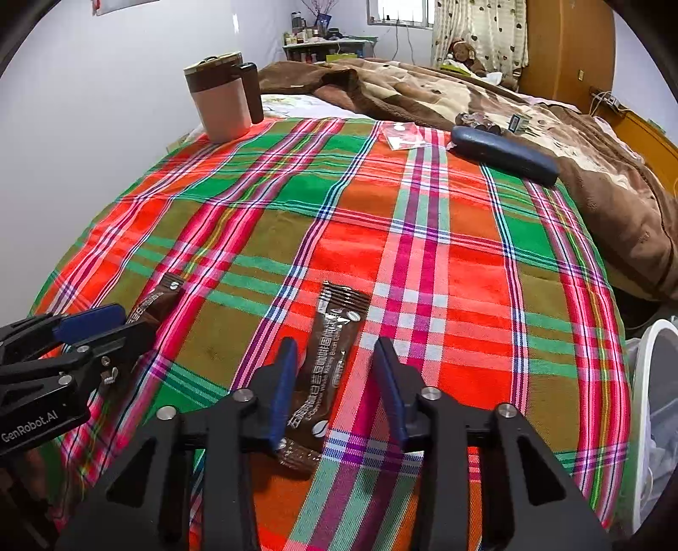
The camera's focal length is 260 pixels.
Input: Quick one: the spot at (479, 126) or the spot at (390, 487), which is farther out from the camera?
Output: the spot at (479, 126)
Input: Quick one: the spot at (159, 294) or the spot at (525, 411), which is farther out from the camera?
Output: the spot at (159, 294)
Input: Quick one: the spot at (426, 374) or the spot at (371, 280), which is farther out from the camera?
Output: the spot at (371, 280)
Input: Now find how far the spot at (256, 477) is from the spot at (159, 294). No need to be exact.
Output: 12 cm
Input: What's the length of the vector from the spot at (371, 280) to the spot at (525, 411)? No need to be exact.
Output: 11 cm
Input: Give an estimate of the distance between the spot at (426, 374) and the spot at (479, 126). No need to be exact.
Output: 64 cm
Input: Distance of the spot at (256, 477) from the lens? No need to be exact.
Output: 9 cm
